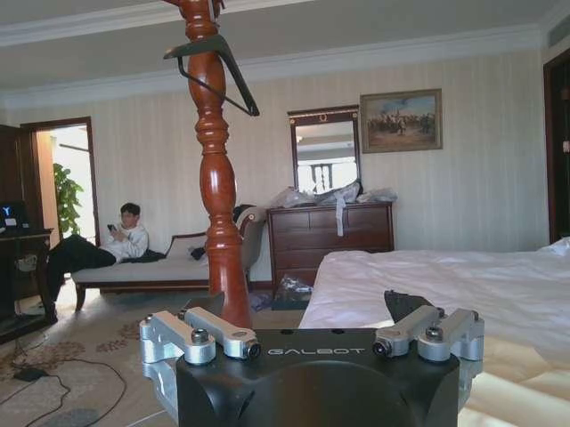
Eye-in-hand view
**Which is the far one, the spot at pixel <132, 358> or the spot at pixel <221, 44>?
[a] the spot at pixel <132, 358>
[b] the spot at pixel <221, 44>**
a

**Looking at this photo, would you say the spot at pixel <256, 176> is nearer to the camera than the spot at pixel <11, 278>?
[a] No
[b] Yes**
a

**What's the camera's distance to the spot at pixel <329, 306>?
[a] 1.89 m
[b] 3.85 m
[c] 0.93 m**
c

**Please tell me whether the spot at pixel <301, 73> or the spot at pixel <414, 276> is farther from the camera.
[a] the spot at pixel <414, 276>
[b] the spot at pixel <301, 73>**
b

